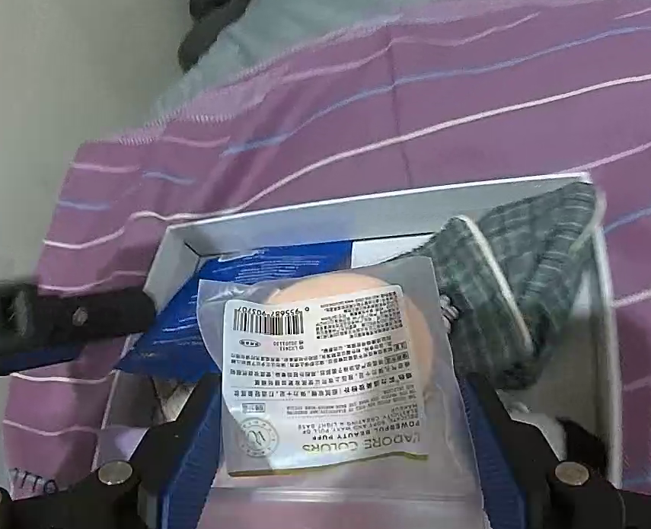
What's the depth of the surface at (271, 515) in this frame?
Answer: Roughly 10.6 cm
What distance is the surface at (62, 45) from the camera at?
Answer: Roughly 51.4 cm
From the camera, how far is the surface at (332, 242)?
Answer: Roughly 28.5 cm
Estimate depth: the surface at (418, 395).
Answer: Roughly 11.6 cm
